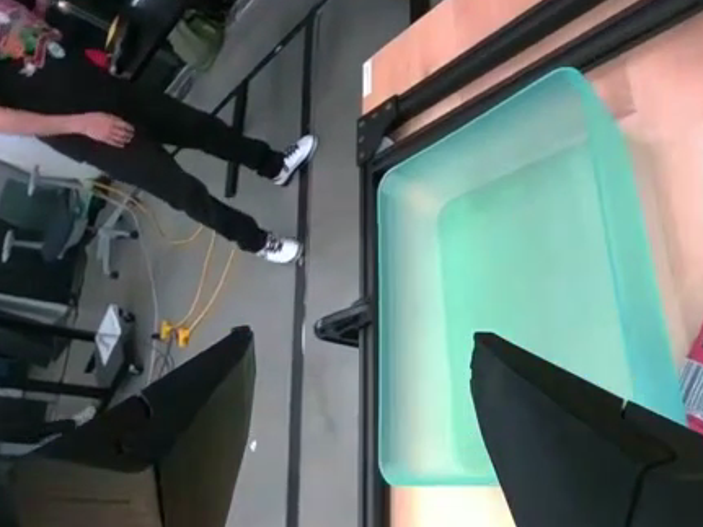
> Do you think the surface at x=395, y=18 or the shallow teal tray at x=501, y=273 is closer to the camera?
the shallow teal tray at x=501, y=273
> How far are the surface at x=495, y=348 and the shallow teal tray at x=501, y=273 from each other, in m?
0.34 m
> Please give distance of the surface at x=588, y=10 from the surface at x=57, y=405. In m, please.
4.00 m
